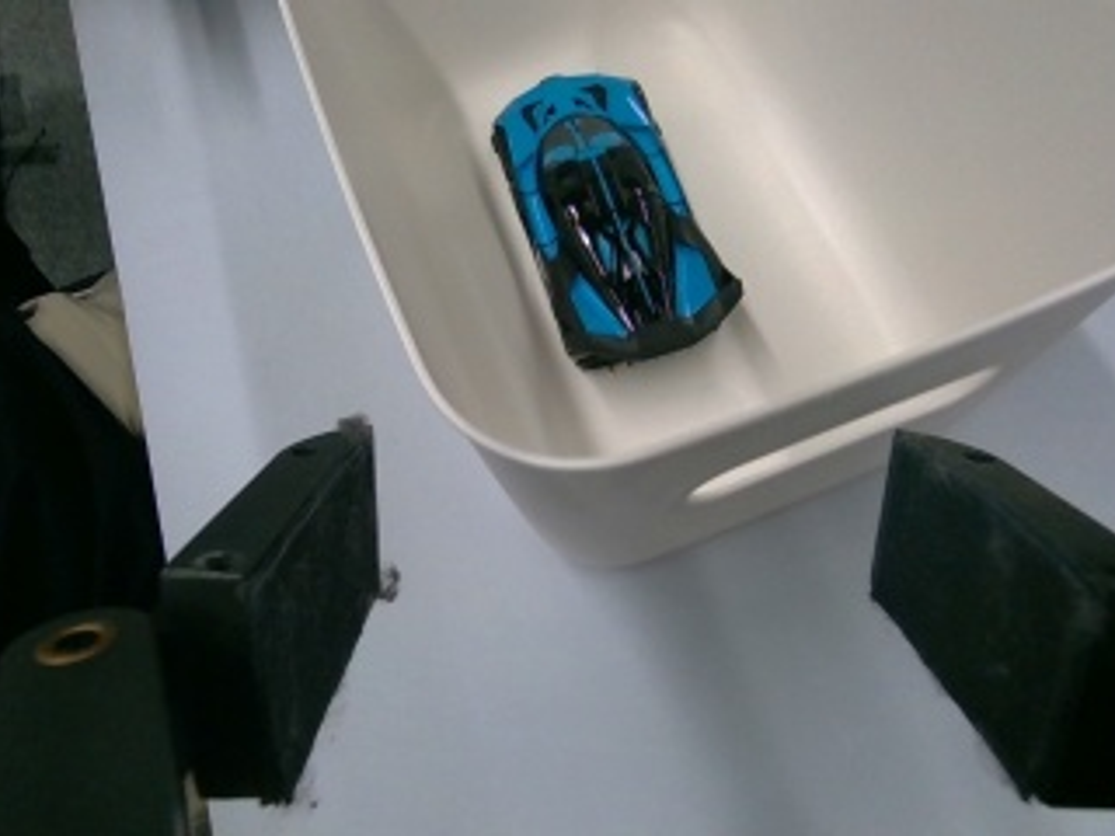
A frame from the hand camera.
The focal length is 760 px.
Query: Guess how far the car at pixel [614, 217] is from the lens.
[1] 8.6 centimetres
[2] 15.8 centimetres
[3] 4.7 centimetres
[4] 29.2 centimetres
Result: [4] 29.2 centimetres
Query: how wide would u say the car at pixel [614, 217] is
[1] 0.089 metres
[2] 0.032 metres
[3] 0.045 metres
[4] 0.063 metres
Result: [4] 0.063 metres
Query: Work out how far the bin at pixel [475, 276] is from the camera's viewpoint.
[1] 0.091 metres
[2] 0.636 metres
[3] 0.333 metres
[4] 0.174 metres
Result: [3] 0.333 metres
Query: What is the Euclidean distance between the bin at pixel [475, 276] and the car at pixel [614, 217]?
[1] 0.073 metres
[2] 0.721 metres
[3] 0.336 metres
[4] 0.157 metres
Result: [1] 0.073 metres
